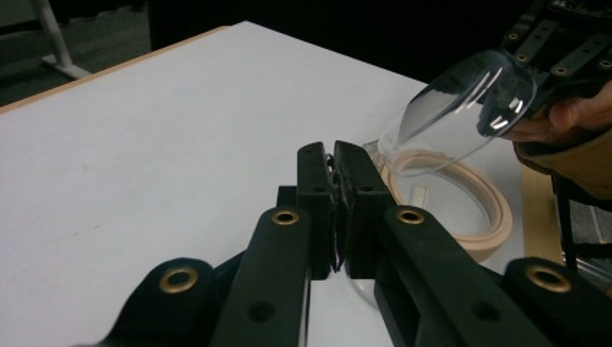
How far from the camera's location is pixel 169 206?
261 millimetres

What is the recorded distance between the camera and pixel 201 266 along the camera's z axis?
6.1cm

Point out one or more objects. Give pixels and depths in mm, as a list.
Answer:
- lid (462, 109): 168 mm

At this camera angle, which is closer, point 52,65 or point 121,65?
point 121,65

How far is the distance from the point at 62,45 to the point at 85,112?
1.494 metres

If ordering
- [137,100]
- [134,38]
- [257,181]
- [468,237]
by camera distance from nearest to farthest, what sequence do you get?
[468,237] → [257,181] → [137,100] → [134,38]

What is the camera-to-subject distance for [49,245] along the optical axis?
220 mm

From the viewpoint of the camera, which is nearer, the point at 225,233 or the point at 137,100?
the point at 225,233

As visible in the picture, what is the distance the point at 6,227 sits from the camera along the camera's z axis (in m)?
0.224

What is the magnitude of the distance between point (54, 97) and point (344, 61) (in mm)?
408

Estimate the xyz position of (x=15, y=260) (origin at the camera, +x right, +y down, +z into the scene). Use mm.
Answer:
(-195, 58, 209)

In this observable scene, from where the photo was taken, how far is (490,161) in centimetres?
38.8

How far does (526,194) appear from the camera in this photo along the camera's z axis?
353 mm

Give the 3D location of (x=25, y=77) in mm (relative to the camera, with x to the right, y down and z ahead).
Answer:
(-1268, -435, 1405)

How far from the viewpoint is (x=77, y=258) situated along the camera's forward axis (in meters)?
0.216

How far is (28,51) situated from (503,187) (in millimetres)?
2119

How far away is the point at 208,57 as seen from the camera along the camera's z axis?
46.7cm

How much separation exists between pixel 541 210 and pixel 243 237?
1.044 feet
